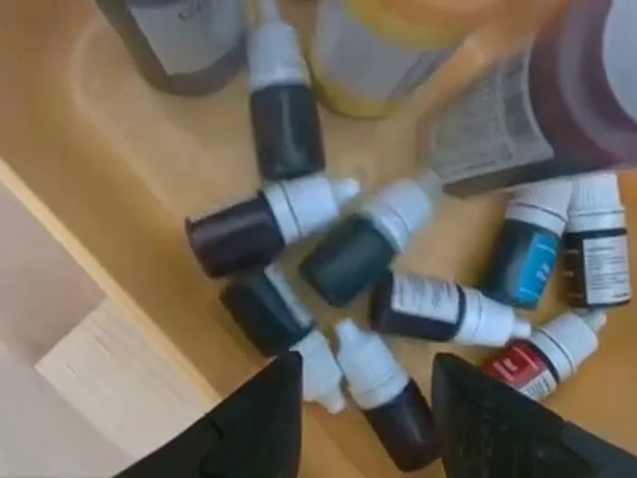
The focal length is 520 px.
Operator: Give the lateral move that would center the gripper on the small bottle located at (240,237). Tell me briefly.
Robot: Roughly 3.5 cm left.
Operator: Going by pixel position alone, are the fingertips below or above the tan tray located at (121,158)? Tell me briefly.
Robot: The fingertips appear below the tan tray located at (121,158) in the photo.
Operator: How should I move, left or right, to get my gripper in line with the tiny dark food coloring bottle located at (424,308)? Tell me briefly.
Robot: Confirmed: right.
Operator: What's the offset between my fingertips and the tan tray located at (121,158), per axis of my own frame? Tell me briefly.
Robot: 7.1 cm left, 3.7 cm up and 5.9 cm forward, gripper frame.
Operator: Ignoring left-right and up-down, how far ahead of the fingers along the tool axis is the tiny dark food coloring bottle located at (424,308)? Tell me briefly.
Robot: About 3.7 cm along the axis.
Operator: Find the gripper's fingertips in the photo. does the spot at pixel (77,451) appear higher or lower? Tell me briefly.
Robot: The spot at pixel (77,451) is lower in the photo.
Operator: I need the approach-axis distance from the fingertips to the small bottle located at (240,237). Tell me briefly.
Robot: Roughly 4.3 cm.
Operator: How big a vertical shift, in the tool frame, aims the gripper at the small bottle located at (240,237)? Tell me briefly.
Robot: A correction of 1.8 cm up.
